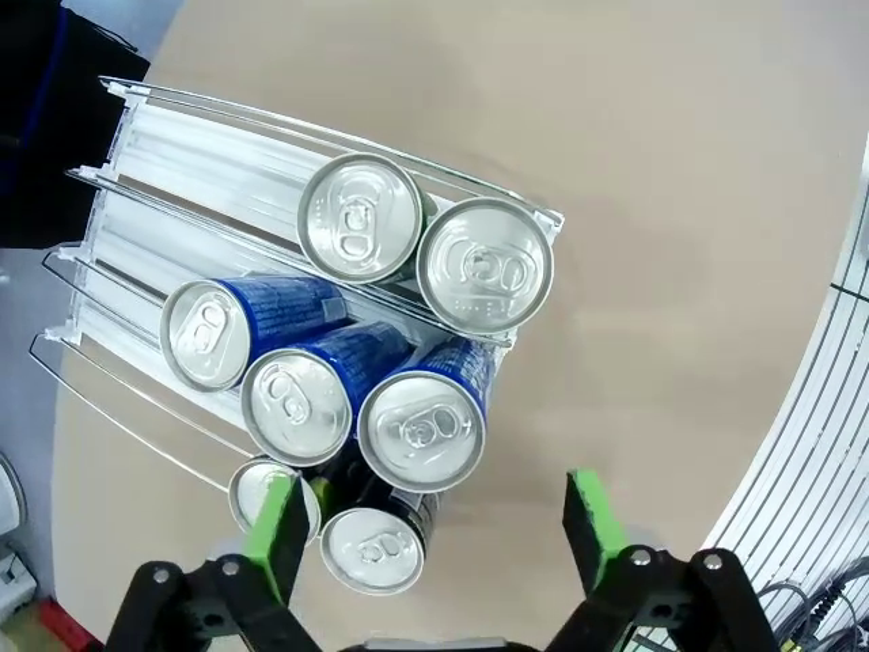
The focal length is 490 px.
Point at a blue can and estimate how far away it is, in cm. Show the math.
Pixel: (424, 414)
Edges: (365, 404), (485, 421)
Size in pixels = sqrt((485 - 365)^2 + (421 - 404)^2) = 121 px
Physical size ≈ 4.9 cm
Depth = focal length * physical size / size in pixels = 490 * 4.9 / 121 = 19.8 cm
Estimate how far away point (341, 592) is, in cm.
37.2
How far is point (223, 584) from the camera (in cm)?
9.0
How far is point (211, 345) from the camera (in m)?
0.205
